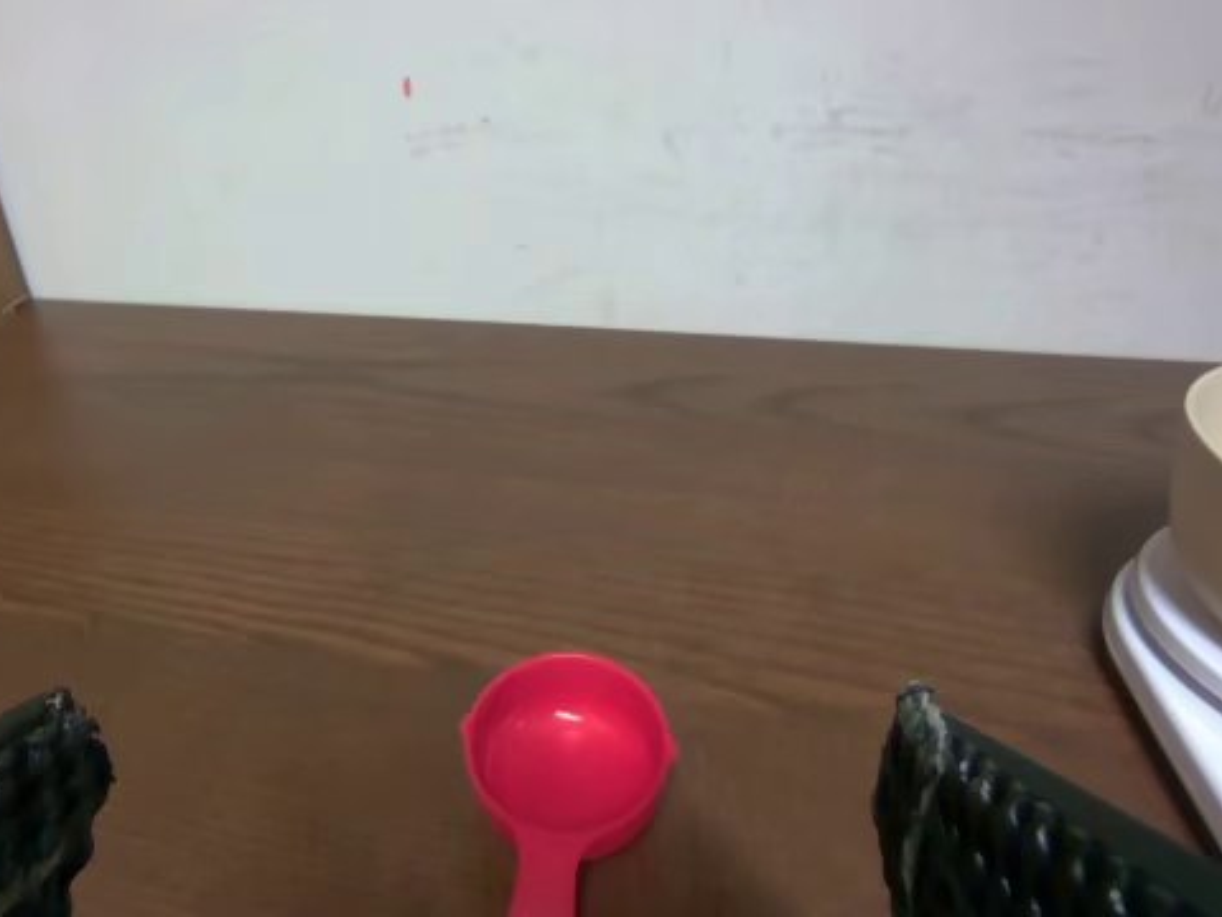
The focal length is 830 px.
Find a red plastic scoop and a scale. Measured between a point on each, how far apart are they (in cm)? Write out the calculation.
Red plastic scoop: pixel (568, 737), depth ≈ 28.1 cm
Scale: pixel (1218, 699), depth ≈ 27.2 cm
Difference in the image plane ≈ 21.6 cm
Depth difference = 28.1 - 27.2 = 0.9 cm
Distance = √(difference in the image plane² + depth difference²) = √(21.6² + 0.9²) = 21.6 cm
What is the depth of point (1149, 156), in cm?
49.4
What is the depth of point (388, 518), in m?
0.42
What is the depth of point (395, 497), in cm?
42.9
